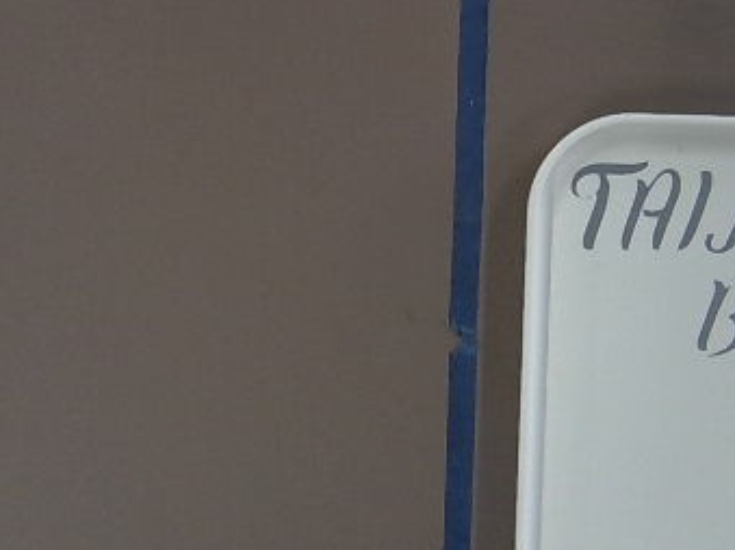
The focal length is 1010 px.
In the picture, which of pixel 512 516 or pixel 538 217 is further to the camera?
pixel 512 516

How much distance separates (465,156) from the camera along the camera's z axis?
34.9 centimetres

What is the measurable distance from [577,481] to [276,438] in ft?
0.36

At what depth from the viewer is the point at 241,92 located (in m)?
0.34

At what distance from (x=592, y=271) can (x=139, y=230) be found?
0.520ft

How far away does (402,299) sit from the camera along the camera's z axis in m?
0.36

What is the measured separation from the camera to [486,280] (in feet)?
1.17

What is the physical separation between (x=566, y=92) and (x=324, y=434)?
0.485ft

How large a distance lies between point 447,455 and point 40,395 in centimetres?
14.5

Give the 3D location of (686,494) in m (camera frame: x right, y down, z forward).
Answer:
(0.114, 0.079, 0.368)

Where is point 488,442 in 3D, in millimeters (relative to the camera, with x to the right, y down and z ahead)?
(43, 60, 366)

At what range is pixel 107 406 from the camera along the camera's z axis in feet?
1.17

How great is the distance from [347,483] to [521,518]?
0.06 metres

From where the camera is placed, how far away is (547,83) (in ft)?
1.14

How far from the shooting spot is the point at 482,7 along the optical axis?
34.2 cm

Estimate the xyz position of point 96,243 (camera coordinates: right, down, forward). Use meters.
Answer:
(-0.093, -0.011, 0.349)

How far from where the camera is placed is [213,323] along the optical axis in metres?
0.35

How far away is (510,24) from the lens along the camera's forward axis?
13.51 inches

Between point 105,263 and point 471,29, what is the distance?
0.493ft
